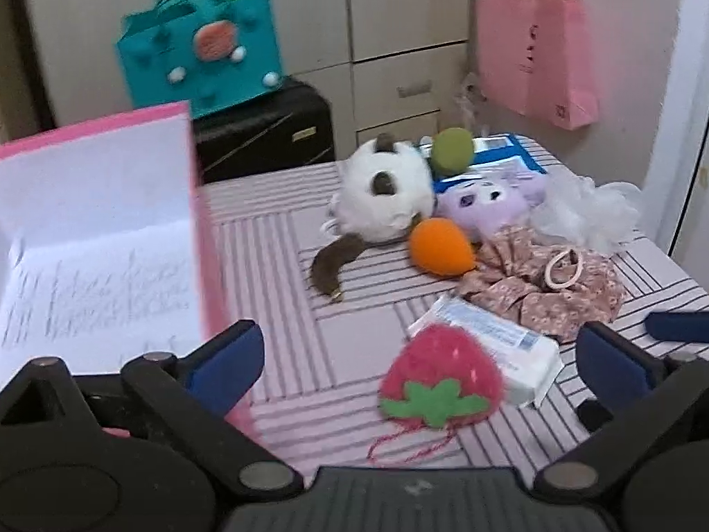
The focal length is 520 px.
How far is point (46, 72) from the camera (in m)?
0.818
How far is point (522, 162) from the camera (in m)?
0.479
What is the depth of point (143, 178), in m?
0.383
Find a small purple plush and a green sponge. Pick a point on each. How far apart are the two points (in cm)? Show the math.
Small purple plush: at (481, 204), depth: about 39.1 cm
Green sponge: at (454, 148), depth: about 44.1 cm
Gap in the image plane: about 5.1 cm
Depth gap = 44.1 - 39.1 = 5.0 cm
Distance = sqrt(gap in the image plane^2 + depth gap^2) = sqrt(5.1^2 + 5.0^2) = 7.1 cm
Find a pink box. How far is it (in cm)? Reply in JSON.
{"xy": [69, 242], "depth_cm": 37.8}
